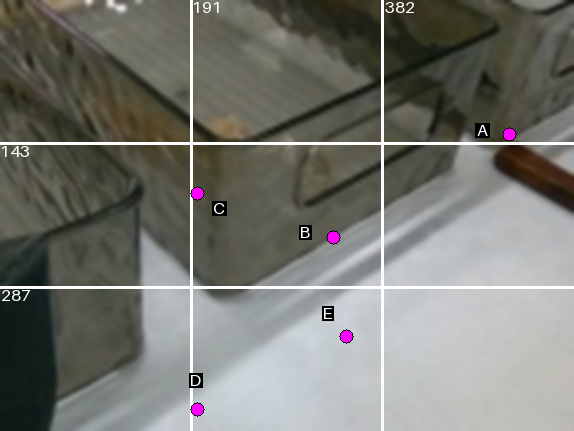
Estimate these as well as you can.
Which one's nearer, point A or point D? Point D
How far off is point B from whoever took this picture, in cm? 31.1 cm
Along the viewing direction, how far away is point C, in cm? 25.7 cm
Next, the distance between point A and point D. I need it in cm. 22.3 cm
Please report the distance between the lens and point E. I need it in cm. 27.6 cm
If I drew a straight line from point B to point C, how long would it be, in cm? 7.7 cm
